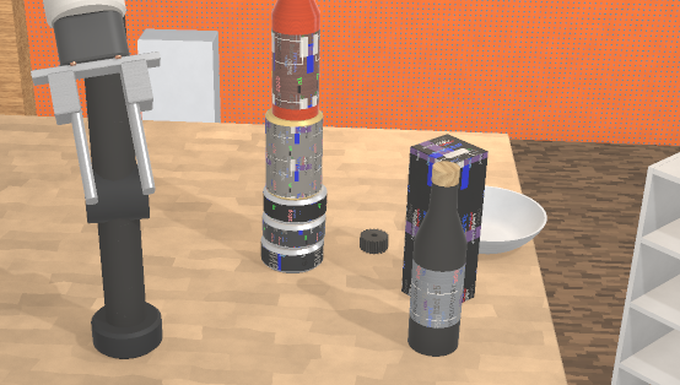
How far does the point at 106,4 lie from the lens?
2.570ft

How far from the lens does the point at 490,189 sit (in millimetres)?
1554

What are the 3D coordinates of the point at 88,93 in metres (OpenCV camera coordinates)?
(-0.268, -0.106, 1.115)

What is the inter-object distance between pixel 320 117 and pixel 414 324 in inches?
11.46

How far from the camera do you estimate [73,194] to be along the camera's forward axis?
5.245 feet

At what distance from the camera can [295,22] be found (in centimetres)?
126.3

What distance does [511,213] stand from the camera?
5.033 feet

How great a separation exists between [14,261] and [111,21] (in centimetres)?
71.2

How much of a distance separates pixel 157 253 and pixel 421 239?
42.6cm

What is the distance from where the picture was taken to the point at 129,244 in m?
1.170

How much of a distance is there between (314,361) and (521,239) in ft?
1.168

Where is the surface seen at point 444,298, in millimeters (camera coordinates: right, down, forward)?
(119, 121, 1207)

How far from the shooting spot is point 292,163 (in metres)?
1.336

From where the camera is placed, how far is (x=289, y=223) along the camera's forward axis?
54.20 inches

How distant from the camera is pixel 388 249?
4.821 ft

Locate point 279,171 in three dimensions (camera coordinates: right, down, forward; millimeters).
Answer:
(-78, -27, 1346)

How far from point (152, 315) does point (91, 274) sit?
0.189 m
